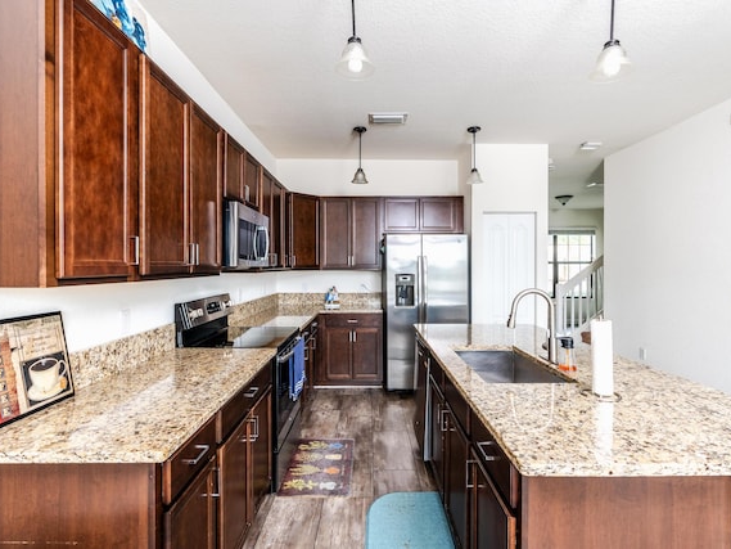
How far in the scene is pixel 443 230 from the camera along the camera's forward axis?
4.83m

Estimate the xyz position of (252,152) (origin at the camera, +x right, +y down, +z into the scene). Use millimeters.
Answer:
(-1140, -1234, 4201)

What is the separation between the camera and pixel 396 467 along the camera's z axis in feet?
9.25

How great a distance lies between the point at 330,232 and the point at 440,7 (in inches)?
118

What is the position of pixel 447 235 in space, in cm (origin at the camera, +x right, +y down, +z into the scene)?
(89, -41, 444)

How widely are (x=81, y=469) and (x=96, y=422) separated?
196mm

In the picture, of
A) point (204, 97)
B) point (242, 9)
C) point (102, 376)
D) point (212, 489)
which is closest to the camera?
point (212, 489)

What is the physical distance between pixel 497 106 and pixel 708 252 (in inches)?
87.6

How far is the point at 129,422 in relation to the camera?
4.36ft

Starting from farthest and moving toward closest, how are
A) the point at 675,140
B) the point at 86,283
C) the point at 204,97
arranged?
1. the point at 675,140
2. the point at 204,97
3. the point at 86,283

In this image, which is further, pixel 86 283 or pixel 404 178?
pixel 404 178

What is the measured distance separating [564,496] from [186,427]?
1110 mm

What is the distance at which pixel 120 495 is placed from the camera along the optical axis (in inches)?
45.8

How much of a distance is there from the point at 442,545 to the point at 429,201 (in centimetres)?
357

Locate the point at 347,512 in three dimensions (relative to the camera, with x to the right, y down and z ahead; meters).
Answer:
(-0.10, 1.34, 2.34)

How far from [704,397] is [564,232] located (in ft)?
26.9

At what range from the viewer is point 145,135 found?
1581 mm

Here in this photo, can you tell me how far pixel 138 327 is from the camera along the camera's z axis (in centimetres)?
217

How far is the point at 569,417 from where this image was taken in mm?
1300

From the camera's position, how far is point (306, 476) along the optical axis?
2714mm

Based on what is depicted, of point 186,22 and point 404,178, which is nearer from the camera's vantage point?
point 186,22

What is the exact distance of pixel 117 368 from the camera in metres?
1.94

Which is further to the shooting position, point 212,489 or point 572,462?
point 212,489
